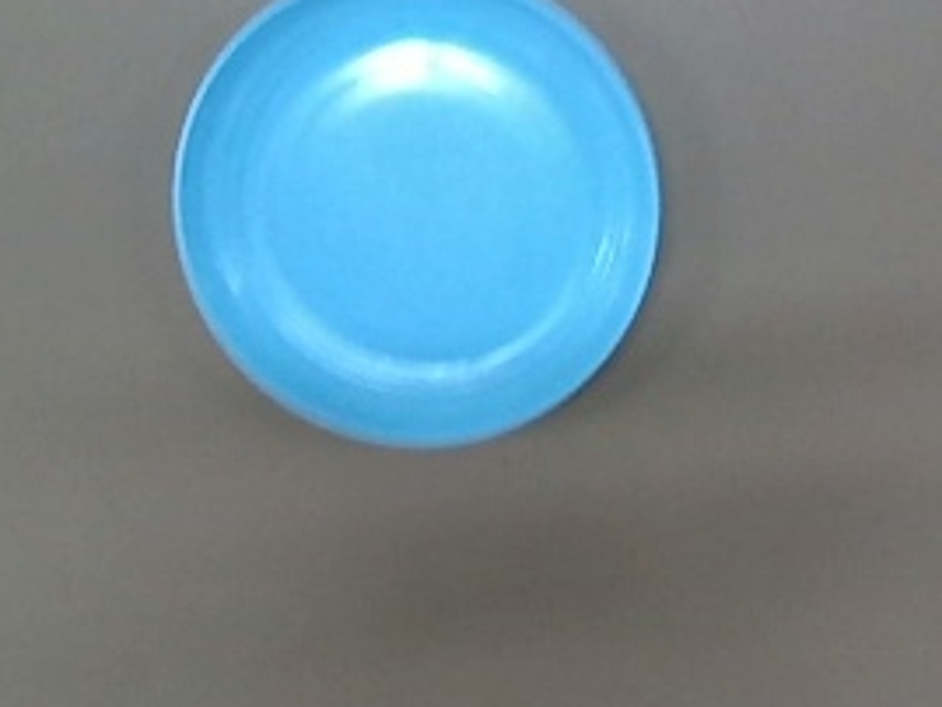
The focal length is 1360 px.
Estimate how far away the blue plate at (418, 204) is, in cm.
55.6
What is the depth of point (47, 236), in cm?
57.5
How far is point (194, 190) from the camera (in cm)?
55.6
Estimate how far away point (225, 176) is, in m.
0.561
